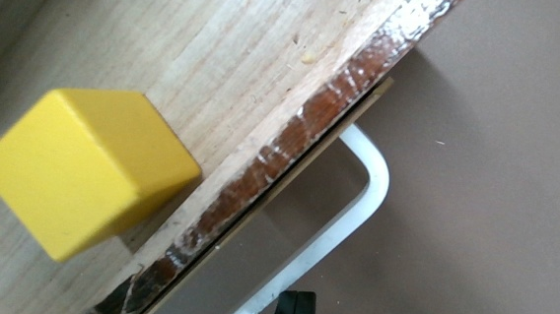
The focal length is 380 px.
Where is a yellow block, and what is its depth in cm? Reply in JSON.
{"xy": [93, 159], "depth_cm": 13.7}
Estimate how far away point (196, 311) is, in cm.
33.7
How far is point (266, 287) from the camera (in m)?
0.157
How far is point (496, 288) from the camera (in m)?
0.291
